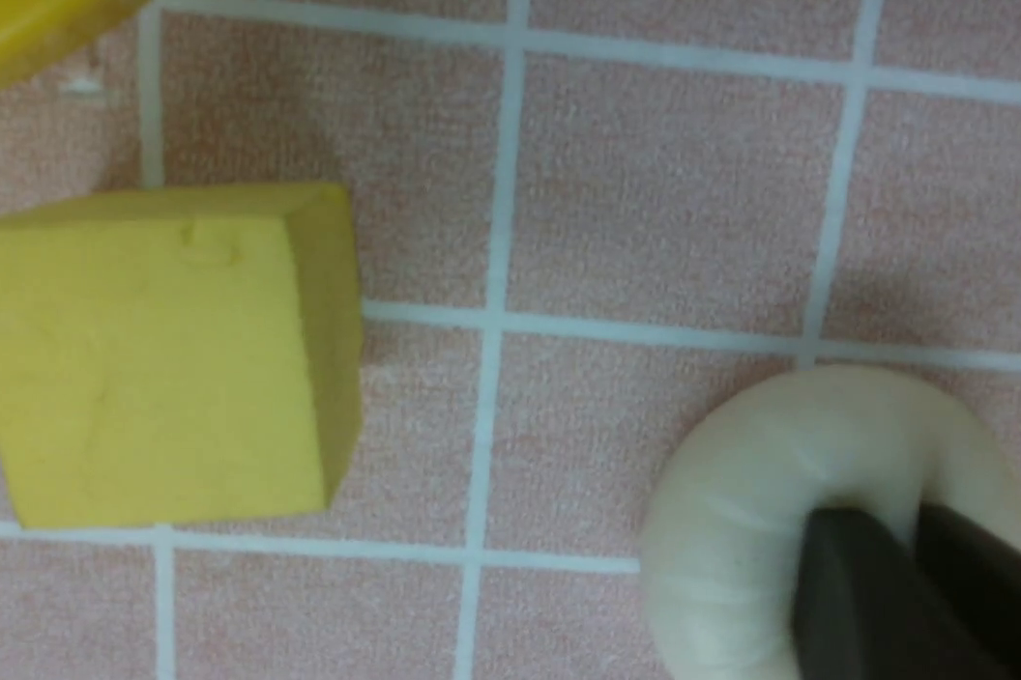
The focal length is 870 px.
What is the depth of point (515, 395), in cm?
13.0
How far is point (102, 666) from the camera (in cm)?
14.2
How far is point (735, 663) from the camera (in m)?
0.115
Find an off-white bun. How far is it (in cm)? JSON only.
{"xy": [838, 436], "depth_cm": 11.3}
